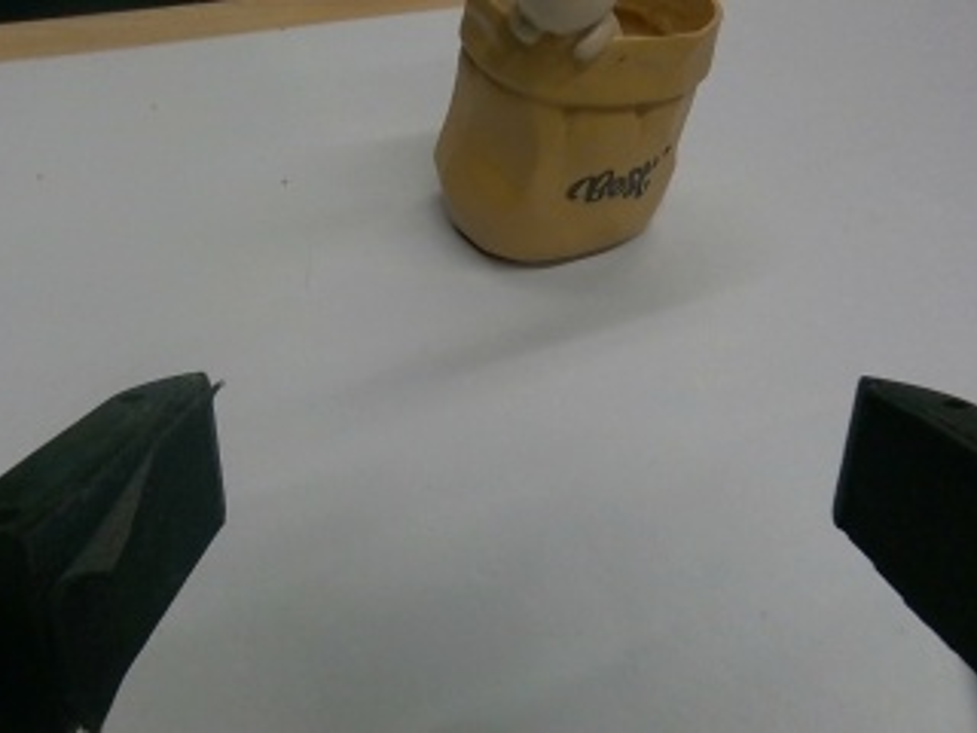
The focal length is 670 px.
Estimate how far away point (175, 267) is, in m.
0.219
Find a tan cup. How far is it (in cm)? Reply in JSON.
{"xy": [572, 129], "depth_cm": 19.3}
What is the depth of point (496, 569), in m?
0.158
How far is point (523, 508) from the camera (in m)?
0.169
